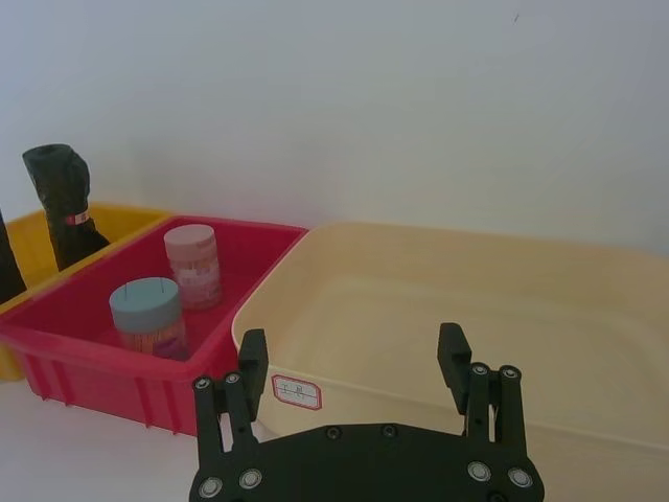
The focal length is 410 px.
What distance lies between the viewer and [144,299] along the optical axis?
30.5cm

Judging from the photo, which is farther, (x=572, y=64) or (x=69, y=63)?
(x=69, y=63)

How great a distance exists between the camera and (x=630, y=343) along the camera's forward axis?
38.3 cm

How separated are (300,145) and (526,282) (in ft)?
0.93

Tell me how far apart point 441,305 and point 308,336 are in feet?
0.49

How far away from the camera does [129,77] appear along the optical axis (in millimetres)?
467

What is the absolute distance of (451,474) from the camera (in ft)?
0.33

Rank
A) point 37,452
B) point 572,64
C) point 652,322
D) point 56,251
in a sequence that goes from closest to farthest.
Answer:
point 37,452
point 572,64
point 652,322
point 56,251

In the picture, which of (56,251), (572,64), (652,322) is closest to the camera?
(572,64)

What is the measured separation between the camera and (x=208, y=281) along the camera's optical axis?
0.42 meters

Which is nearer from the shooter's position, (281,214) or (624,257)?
(624,257)

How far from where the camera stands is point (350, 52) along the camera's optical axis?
39.6cm

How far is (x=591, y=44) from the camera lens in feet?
1.13

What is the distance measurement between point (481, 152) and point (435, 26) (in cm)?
12.3

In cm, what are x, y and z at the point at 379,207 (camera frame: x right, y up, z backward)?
(4.8, 4.8, -45.5)

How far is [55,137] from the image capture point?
20.79 inches

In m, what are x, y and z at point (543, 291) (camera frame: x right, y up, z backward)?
(0.217, -0.042, -0.428)

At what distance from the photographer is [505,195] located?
0.41 meters

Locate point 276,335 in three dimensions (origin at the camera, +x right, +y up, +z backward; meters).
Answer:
(-0.053, -0.075, -0.363)

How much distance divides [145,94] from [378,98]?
27.2 cm

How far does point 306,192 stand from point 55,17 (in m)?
0.34

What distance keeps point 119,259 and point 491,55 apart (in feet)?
1.33

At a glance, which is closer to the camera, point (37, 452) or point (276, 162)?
point (37, 452)
